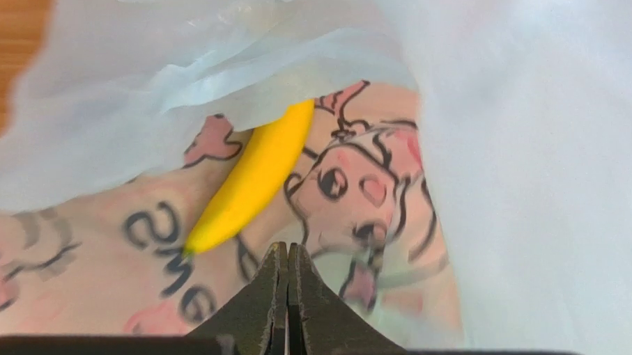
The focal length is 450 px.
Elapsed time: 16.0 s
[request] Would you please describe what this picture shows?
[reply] A dark gripper points towards a yellow banana-shaped object lying on a pink surface with cartoon drawings, partly covered by a translucent whitish sheet.
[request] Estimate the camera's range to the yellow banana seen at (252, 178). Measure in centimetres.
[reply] 24.9 cm
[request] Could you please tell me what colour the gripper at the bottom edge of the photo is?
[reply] Black or very dark
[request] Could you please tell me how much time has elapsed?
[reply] 16.0 s
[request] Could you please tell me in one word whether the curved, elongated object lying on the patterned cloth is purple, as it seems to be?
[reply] Yellow
